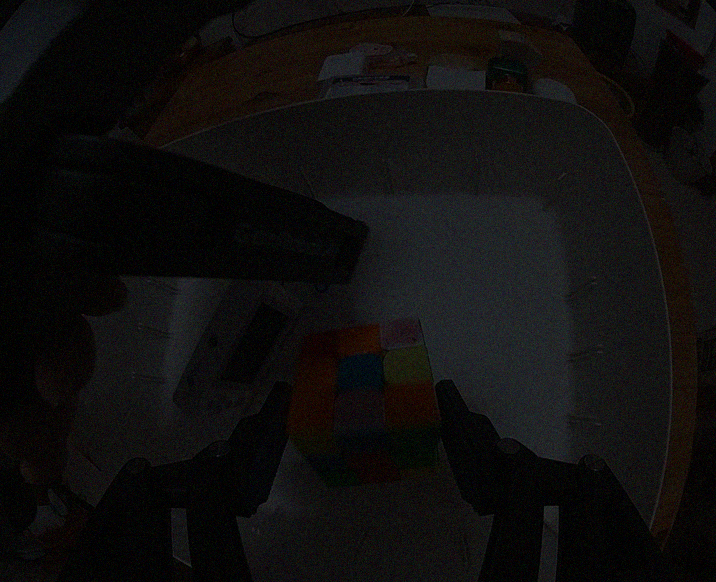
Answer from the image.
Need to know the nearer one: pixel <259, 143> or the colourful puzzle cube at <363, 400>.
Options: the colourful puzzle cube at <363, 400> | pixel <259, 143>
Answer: the colourful puzzle cube at <363, 400>
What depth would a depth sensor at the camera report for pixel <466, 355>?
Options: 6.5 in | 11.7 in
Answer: 6.5 in
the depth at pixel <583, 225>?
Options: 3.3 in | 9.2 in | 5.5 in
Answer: 5.5 in
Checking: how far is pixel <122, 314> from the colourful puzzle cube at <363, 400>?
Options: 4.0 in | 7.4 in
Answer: 7.4 in
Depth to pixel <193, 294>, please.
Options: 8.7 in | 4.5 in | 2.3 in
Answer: 8.7 in
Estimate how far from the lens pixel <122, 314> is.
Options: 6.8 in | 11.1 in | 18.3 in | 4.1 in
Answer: 6.8 in
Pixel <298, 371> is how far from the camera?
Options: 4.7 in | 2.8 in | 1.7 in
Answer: 4.7 in
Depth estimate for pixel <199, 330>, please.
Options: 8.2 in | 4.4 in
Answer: 8.2 in
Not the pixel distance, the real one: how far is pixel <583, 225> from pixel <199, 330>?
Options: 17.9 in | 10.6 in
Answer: 10.6 in
